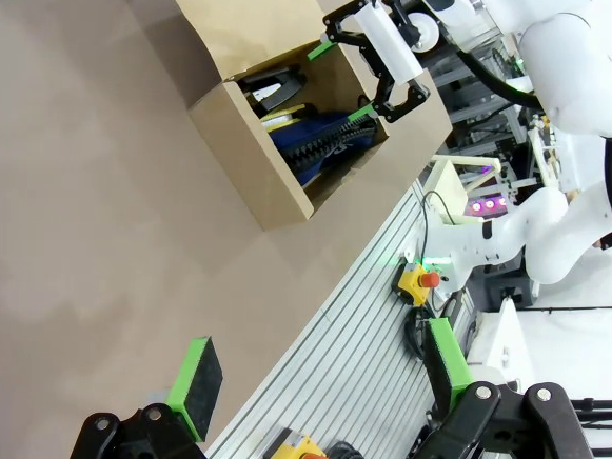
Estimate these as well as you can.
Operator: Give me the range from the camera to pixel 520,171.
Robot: 2406mm.
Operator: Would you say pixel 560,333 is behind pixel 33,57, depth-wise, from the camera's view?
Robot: Yes.
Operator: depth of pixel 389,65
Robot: 316mm.
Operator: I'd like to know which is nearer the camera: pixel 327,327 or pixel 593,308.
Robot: Pixel 327,327.
